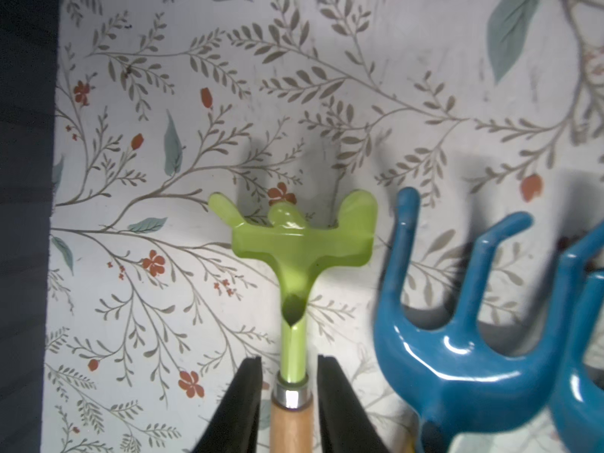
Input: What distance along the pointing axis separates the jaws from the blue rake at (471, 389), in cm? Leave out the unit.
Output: 0.7
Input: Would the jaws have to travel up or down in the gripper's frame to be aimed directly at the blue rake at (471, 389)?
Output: down
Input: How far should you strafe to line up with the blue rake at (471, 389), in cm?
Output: right 8.2
